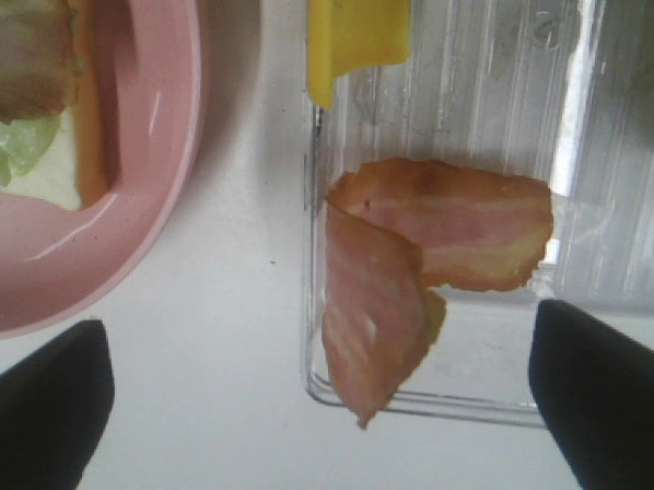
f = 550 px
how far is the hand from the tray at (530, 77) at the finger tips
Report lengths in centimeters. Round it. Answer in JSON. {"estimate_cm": 11}
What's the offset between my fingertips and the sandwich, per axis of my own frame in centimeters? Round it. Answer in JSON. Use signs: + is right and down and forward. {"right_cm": -8, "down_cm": -3, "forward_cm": 6}
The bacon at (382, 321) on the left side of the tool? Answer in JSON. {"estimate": false}
